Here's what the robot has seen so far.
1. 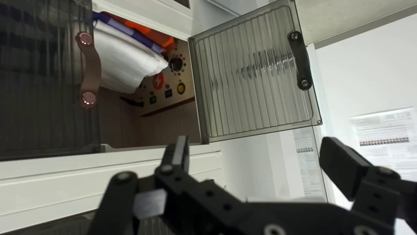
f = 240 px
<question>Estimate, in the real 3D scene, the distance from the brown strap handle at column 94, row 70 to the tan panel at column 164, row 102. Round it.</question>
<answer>Around 9 inches.</answer>
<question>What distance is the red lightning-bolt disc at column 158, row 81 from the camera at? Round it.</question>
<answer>20 inches or so.</answer>
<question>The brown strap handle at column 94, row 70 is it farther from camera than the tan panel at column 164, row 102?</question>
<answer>no</answer>
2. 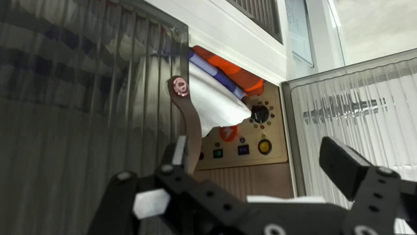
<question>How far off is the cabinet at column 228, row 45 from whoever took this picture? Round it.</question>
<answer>About 11 inches from the camera.</answer>
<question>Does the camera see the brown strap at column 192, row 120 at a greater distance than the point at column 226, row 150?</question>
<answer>no</answer>
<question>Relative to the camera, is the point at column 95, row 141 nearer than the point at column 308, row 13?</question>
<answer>yes</answer>
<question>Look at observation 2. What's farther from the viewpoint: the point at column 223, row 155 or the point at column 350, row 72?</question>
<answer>My answer is the point at column 223, row 155.</answer>
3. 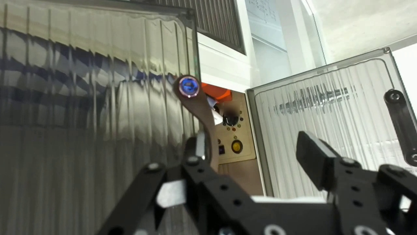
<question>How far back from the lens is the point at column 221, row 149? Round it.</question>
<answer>It's 16 inches away.</answer>
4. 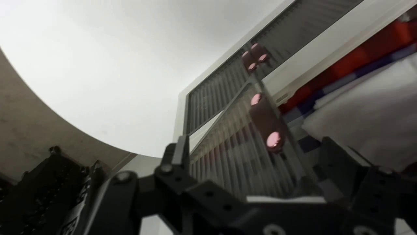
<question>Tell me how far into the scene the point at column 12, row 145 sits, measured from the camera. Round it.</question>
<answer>The point at column 12, row 145 sits about 68 inches away.</answer>
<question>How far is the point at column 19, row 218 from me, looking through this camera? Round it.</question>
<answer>Roughly 50 inches from the viewpoint.</answer>
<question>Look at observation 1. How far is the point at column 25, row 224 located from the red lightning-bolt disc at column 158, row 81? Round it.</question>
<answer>14 inches or so.</answer>
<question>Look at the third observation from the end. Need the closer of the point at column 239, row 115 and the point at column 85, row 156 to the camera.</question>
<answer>The point at column 85, row 156, I think.</answer>
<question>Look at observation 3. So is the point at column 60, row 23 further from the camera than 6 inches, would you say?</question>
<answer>yes</answer>
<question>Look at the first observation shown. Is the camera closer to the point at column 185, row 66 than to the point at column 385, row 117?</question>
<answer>yes</answer>
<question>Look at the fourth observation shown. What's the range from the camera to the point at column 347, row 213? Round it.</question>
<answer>It's 3 inches away.</answer>
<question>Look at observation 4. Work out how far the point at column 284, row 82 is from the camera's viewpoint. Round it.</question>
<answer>It's 14 inches away.</answer>
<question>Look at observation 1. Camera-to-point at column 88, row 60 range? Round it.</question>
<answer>Approximately 11 inches.</answer>
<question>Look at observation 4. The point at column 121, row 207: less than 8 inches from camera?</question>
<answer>yes</answer>
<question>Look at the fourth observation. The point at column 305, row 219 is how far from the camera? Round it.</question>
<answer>3 inches, roughly.</answer>
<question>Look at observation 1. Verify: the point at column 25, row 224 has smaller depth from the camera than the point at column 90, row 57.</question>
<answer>yes</answer>
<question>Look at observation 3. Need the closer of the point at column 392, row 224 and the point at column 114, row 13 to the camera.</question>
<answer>The point at column 392, row 224 sits closer.</answer>
